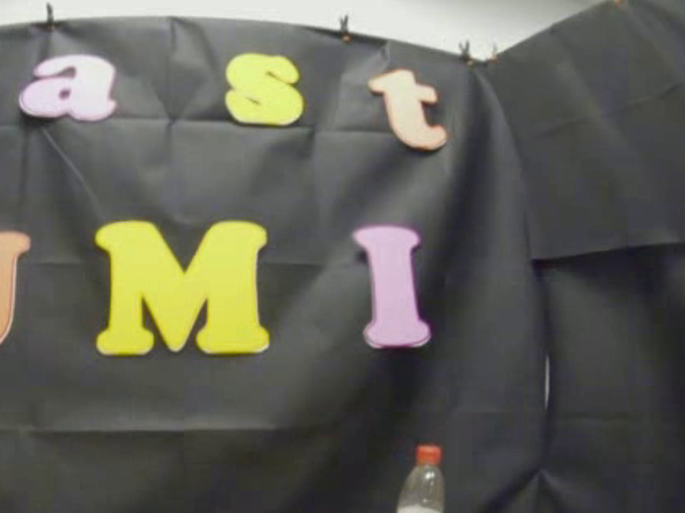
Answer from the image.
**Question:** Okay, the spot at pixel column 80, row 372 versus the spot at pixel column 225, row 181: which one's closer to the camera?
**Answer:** the spot at pixel column 80, row 372

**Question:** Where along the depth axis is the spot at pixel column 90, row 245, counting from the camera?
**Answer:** 95.6 cm

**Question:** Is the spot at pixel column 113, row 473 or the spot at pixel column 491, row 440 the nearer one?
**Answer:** the spot at pixel column 113, row 473

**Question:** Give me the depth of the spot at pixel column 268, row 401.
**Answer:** 99.6 cm

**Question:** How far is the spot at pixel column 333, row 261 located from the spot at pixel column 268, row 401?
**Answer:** 36.4 cm

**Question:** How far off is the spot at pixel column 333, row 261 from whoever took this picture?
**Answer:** 113.0 cm

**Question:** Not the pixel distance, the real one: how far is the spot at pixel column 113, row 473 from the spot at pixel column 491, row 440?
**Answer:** 83.0 cm

